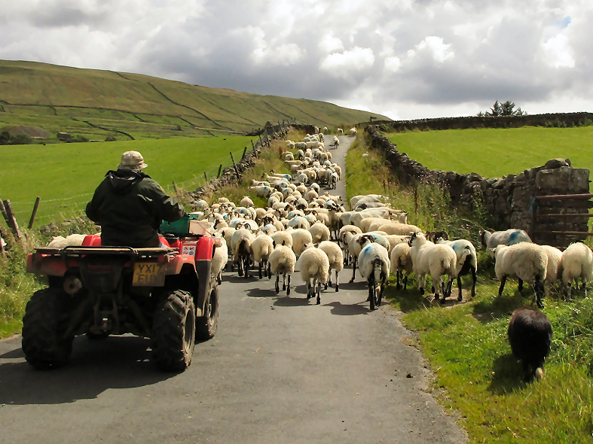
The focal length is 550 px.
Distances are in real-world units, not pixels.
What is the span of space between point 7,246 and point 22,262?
115 cm

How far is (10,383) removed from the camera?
6.27m

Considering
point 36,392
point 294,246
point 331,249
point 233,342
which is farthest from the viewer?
point 294,246

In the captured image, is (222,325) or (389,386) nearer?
(389,386)

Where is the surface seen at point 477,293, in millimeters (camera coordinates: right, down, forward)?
(3694, 1455, 11380)

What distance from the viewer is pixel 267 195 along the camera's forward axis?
2789cm

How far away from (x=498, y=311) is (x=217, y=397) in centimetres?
554

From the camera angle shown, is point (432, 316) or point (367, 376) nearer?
point (367, 376)

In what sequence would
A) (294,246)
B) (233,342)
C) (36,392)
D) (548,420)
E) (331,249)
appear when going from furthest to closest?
(294,246) → (331,249) → (233,342) → (36,392) → (548,420)

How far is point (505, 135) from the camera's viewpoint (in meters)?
44.3

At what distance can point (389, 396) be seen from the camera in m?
6.05

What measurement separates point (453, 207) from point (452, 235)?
357 cm

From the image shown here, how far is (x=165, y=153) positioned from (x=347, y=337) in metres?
44.0

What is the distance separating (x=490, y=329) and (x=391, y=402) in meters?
2.91

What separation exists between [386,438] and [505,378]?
199 centimetres

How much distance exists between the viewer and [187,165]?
42.9 m

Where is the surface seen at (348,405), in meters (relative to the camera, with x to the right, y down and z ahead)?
(0.54, 1.91, 5.75)

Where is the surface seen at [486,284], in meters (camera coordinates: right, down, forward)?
(4.18, 1.37, 12.28)

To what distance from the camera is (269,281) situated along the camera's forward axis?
45.5ft

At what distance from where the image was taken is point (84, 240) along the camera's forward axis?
8301 millimetres

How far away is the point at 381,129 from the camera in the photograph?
183 ft

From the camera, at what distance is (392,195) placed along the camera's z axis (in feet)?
87.6

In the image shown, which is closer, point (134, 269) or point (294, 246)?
point (134, 269)
